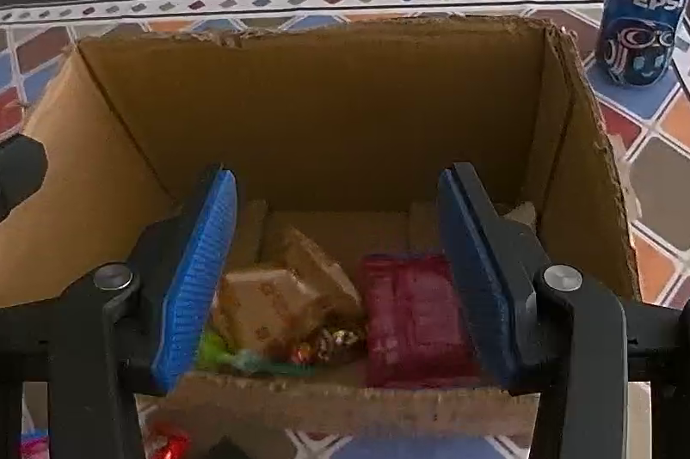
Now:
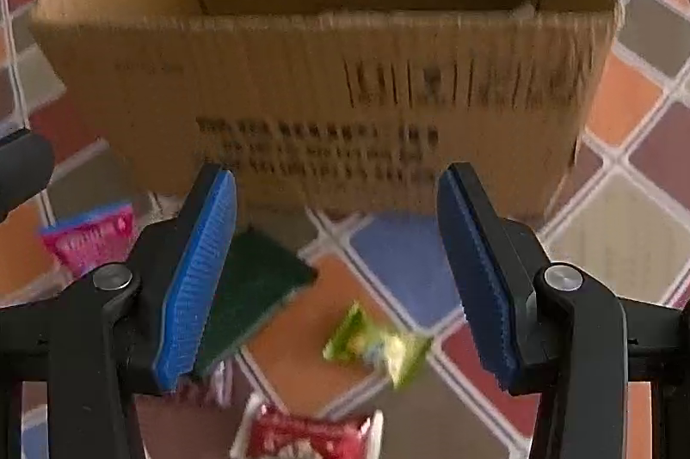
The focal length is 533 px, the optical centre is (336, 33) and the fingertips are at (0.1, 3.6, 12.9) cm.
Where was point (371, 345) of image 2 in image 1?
out of view
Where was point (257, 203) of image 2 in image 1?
[231, 418]
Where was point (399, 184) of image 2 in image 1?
[380, 398]
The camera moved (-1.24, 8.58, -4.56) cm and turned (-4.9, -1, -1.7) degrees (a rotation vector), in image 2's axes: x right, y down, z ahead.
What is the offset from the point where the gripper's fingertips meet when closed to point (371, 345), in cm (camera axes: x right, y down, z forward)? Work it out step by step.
Match in image 1: out of view, so can't triangulate
Depth ≈ 20.9 cm
Right of the camera ≈ 1.6 cm
Down from the camera ≈ 14.0 cm
From the fingertips = (right, down, depth) − fingertips = (1.6, 14.0, 20.9) − (0.1, 3.6, 12.9) = (1.5, 10.4, 8.0) cm
Is that point where the fingertips would close? no
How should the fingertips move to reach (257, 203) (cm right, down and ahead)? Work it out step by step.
Match in image 1: (231, 418)
Lens distortion: too large to triangulate
Depth ≈ 28.1 cm
Right of the camera ≈ -4.4 cm
Down from the camera ≈ 9.4 cm
From the fingertips = (right, down, depth) − fingertips = (-4.4, 9.4, 28.1) − (0.1, 3.6, 12.9) = (-4.5, 5.8, 15.2) cm
Is that point where the fingertips would close? no
